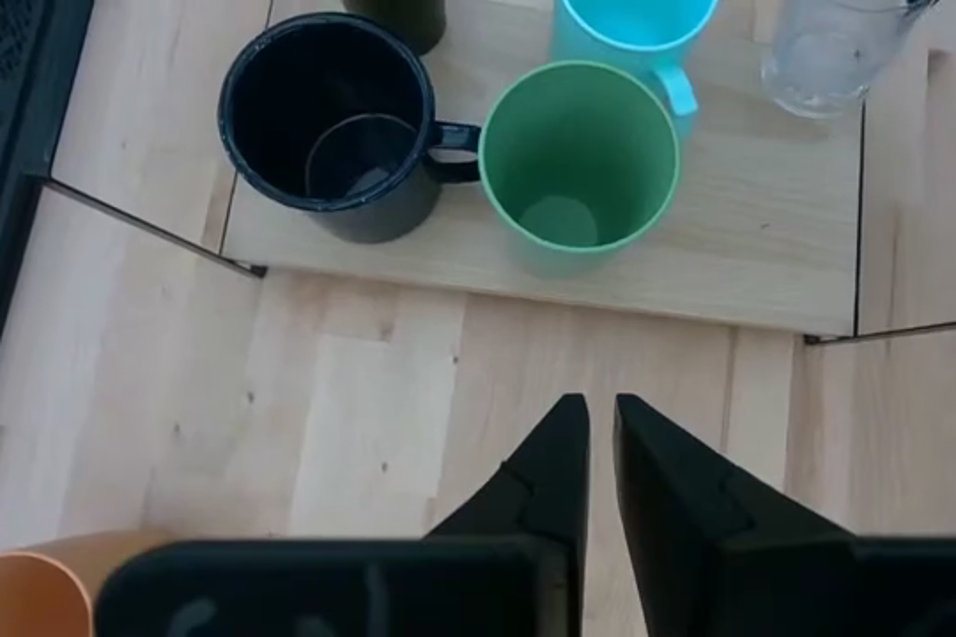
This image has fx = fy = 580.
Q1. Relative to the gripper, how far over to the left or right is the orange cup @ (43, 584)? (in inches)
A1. Just about 11.5 in left.

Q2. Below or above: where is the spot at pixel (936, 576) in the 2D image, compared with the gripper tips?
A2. The spot at pixel (936, 576) appears below the gripper tips in the 2D image.

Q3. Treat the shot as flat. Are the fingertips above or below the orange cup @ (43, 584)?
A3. The fingertips appear above the orange cup @ (43, 584) in the shot.

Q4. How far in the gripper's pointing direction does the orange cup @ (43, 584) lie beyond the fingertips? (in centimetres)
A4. It's 15.0 cm.

